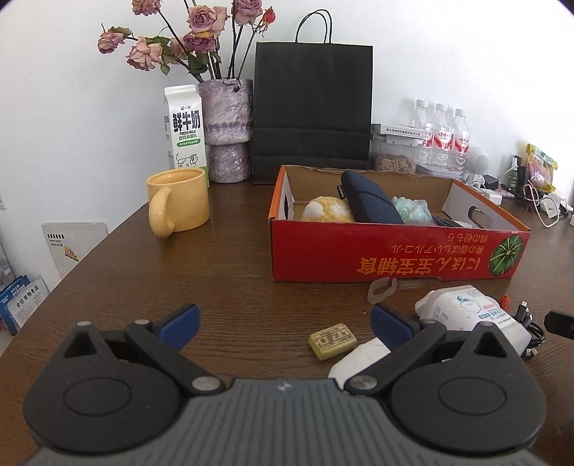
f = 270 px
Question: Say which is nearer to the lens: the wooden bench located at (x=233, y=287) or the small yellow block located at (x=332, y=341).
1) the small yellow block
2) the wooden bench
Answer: 1)

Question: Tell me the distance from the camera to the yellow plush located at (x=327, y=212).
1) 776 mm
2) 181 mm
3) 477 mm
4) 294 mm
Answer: 4)

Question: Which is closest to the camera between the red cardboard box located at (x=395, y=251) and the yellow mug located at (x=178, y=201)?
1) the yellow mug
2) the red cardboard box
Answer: 2)

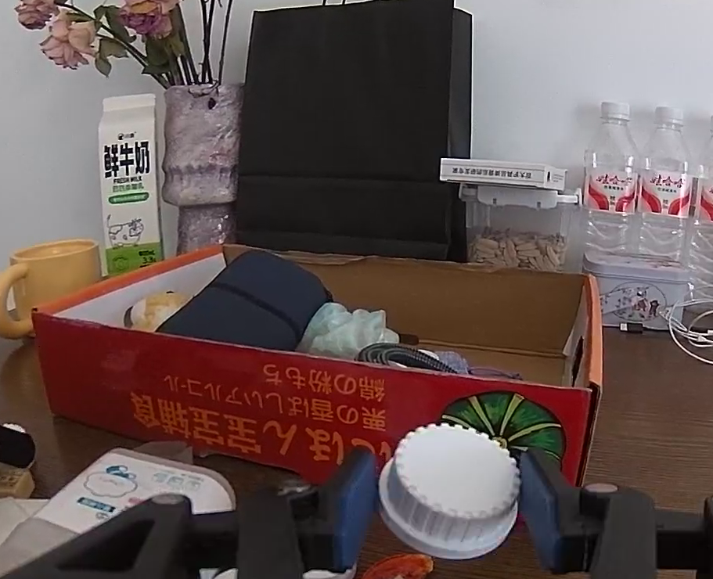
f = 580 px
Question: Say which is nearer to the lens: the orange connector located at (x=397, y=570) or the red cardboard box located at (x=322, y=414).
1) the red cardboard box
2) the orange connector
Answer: 2)

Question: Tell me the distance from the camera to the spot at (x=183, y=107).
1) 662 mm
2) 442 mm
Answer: 1)

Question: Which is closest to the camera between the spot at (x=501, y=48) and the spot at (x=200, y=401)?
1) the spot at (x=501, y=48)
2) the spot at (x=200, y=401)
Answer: 2)

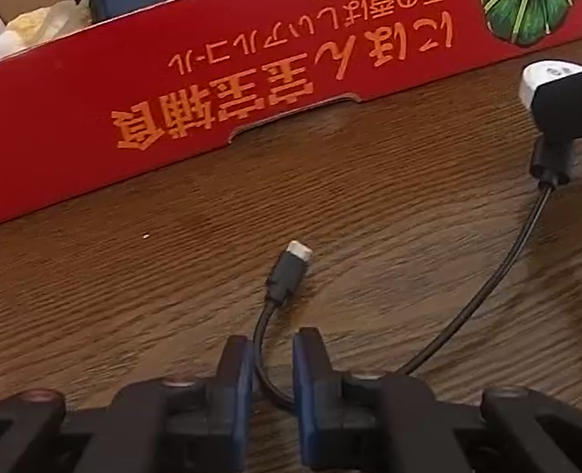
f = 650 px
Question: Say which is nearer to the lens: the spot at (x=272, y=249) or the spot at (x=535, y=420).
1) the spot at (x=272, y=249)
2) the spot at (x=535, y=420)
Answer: 2)

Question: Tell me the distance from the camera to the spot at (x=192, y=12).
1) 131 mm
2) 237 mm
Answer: 2)

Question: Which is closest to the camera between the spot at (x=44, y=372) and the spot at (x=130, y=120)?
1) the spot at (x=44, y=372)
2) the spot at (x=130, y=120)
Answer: 1)

